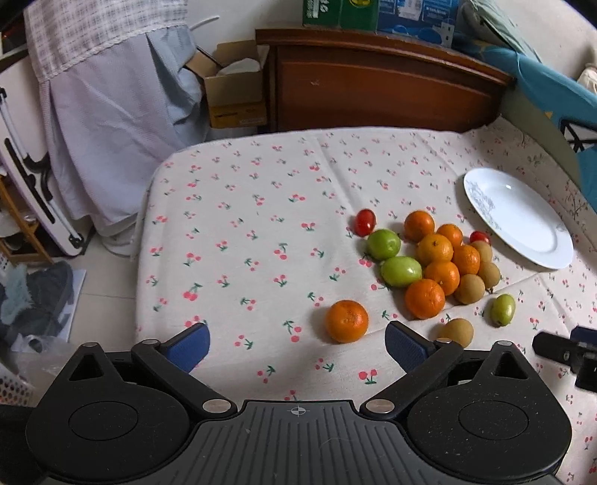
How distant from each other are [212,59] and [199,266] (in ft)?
2.373

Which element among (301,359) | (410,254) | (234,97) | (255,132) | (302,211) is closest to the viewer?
(301,359)

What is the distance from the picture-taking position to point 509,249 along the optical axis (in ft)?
0.873

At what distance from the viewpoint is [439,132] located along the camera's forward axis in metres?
0.431

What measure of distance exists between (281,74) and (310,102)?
2.79 inches

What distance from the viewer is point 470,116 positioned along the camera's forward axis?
42.6 cm

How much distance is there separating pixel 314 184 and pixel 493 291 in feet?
0.754

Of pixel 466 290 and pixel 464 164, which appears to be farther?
pixel 464 164

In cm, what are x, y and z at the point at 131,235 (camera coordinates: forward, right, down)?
(62.3, -43.1, -5.6)

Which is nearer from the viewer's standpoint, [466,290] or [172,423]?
[172,423]

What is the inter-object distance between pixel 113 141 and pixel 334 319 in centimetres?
54.0

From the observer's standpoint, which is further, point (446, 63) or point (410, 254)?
point (446, 63)

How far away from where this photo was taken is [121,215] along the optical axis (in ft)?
1.704

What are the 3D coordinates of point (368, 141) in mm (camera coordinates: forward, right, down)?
(387, 103, -175)

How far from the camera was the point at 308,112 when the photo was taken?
1.423 feet

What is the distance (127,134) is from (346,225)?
473 millimetres

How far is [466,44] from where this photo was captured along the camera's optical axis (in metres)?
0.441

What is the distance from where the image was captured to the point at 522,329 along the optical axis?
7.87 inches

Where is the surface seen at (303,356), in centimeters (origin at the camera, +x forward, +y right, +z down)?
(19.1, 0.3, 7.1)

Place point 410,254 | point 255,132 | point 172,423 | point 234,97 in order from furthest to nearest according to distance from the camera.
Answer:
point 255,132 → point 234,97 → point 410,254 → point 172,423

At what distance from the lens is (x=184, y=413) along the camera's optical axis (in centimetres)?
5.5

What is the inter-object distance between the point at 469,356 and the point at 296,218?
0.221 meters

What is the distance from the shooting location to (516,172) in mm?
366
